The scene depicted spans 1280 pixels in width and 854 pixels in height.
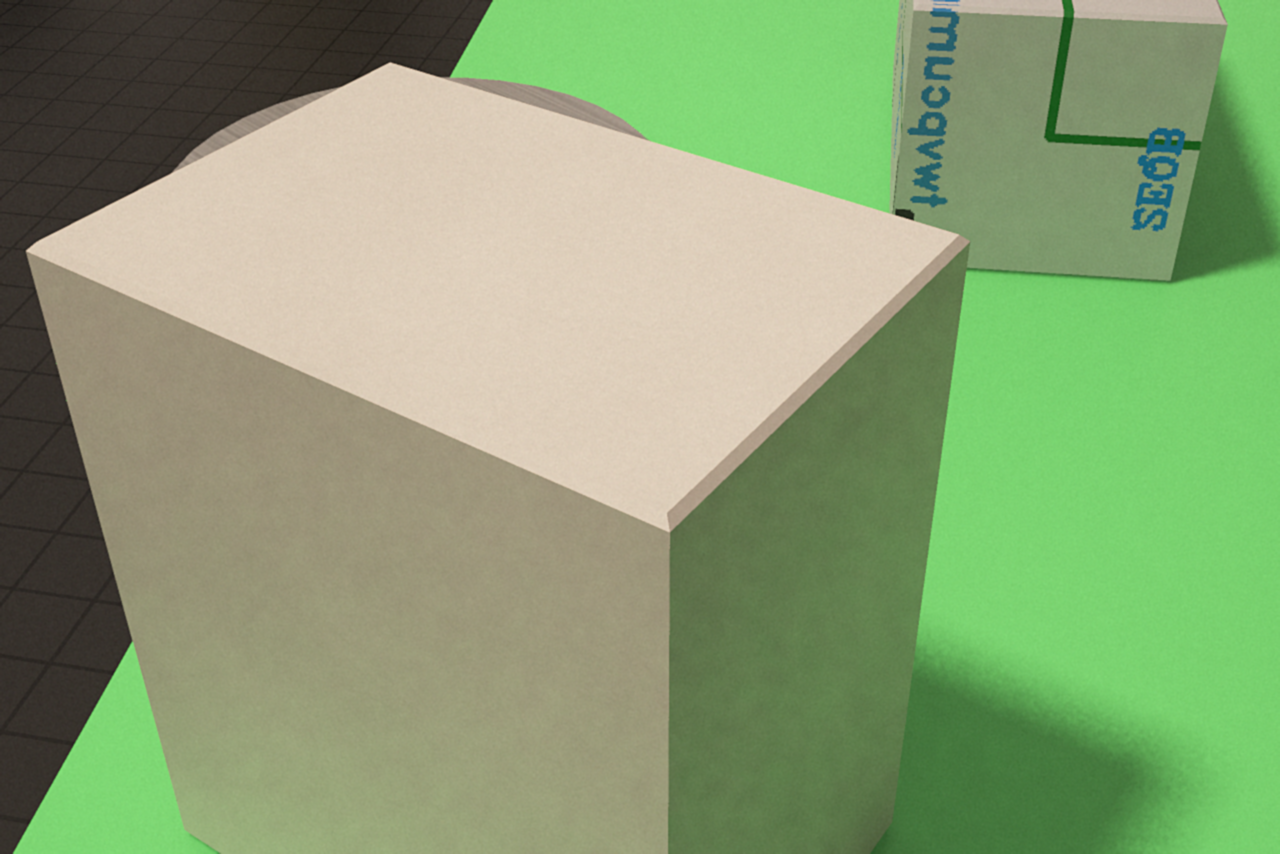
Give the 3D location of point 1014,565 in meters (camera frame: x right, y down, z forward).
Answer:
(0.053, 0.020, 0.225)

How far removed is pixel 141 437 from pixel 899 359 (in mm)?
69

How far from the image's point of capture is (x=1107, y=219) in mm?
279

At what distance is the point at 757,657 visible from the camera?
5.15 inches

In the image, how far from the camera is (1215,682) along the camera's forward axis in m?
0.206

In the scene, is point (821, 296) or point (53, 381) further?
point (53, 381)

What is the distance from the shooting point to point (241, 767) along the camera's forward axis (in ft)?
0.553

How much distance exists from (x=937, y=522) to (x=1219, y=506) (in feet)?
0.140

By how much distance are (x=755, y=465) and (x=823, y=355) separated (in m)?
0.013

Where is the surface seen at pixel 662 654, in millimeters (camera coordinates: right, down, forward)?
(2, 17, 116)

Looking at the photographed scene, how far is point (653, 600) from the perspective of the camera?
0.371 ft

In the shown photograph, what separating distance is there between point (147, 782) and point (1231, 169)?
9.49 inches

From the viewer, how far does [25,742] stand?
0.202 m

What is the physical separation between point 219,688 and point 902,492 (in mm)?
72

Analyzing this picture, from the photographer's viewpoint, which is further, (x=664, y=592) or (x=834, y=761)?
(x=834, y=761)

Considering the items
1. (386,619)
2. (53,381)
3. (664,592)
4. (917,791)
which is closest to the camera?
(664,592)

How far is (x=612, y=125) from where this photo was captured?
10.23 inches

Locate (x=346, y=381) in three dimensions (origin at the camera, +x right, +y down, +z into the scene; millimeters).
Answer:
(-23, -4, 122)

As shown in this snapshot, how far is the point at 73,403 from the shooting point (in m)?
0.149

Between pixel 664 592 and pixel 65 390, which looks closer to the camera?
pixel 664 592

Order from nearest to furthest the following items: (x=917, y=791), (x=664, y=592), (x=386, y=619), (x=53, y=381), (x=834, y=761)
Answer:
(x=664, y=592)
(x=386, y=619)
(x=834, y=761)
(x=917, y=791)
(x=53, y=381)

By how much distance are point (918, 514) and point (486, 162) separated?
0.054 meters

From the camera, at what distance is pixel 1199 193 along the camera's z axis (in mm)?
313
